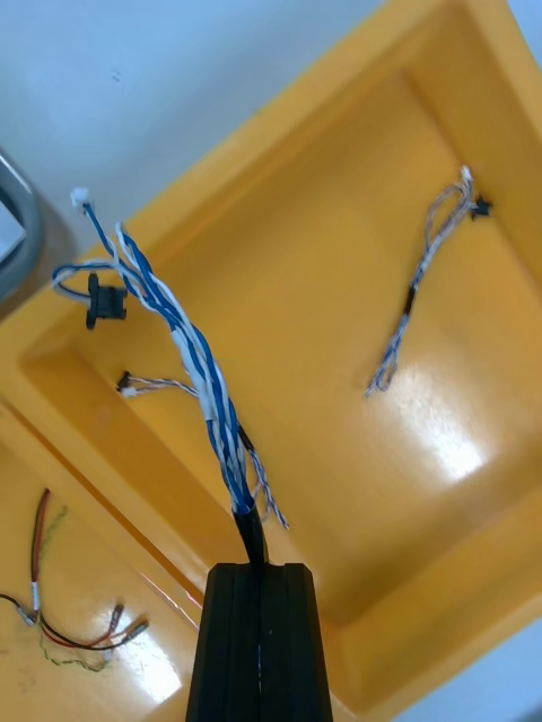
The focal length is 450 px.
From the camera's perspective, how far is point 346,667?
31.9 cm

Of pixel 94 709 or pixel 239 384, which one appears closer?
pixel 239 384

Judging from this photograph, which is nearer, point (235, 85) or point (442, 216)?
point (235, 85)

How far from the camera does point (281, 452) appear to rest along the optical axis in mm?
313

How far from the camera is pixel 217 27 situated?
256 millimetres

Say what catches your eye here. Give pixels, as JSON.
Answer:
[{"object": "twisted cable", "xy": [202, 372]}]

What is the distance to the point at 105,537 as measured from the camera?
24.8 cm

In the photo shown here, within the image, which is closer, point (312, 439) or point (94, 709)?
point (312, 439)

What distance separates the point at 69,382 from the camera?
25.9cm

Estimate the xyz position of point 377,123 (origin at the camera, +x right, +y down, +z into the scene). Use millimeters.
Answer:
(72, -147, 273)

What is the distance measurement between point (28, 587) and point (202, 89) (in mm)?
357

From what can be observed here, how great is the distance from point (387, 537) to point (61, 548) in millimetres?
239

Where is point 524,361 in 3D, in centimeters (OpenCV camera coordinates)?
(18.7, 0.1, 31.4)

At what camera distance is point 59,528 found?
31.2 centimetres

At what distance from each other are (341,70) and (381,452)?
23.6 cm

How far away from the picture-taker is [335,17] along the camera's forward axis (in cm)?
26.0

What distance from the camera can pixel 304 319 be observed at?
0.966ft

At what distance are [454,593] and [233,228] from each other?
30.0 centimetres
